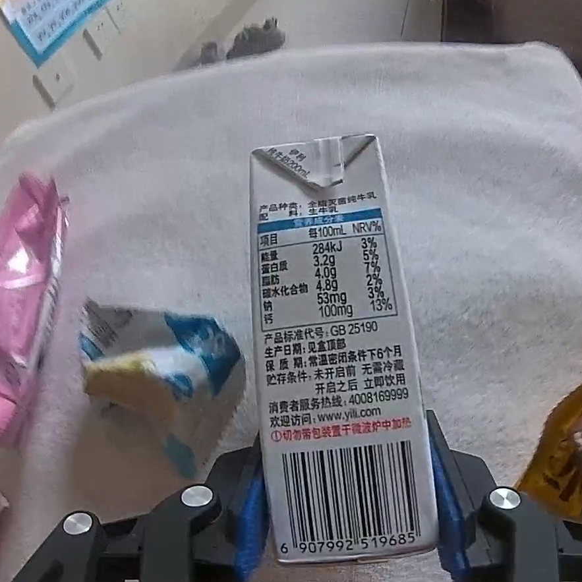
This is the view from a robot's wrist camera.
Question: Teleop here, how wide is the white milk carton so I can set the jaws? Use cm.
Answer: 3.6

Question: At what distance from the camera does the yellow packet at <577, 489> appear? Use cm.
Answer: 11.9

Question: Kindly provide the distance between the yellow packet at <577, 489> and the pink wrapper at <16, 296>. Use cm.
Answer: 26.4

